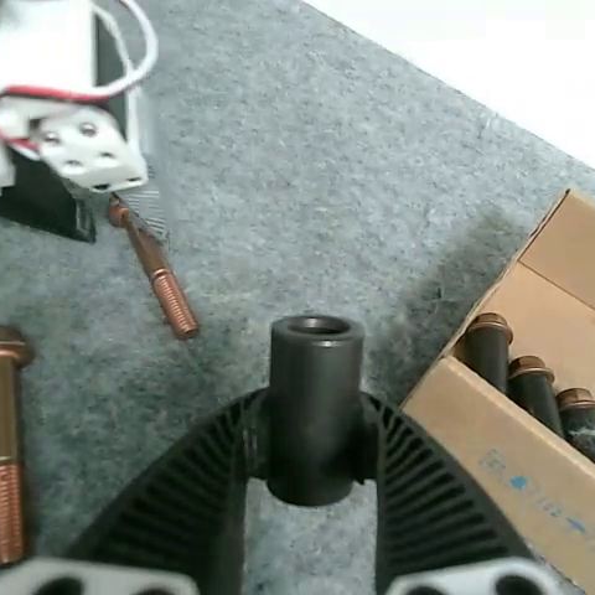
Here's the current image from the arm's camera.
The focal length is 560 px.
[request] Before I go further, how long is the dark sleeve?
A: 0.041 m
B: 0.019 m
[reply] A
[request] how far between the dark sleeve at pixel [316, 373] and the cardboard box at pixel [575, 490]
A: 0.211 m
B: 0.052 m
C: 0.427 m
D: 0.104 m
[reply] D
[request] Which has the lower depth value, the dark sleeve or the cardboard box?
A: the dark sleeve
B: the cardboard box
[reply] A
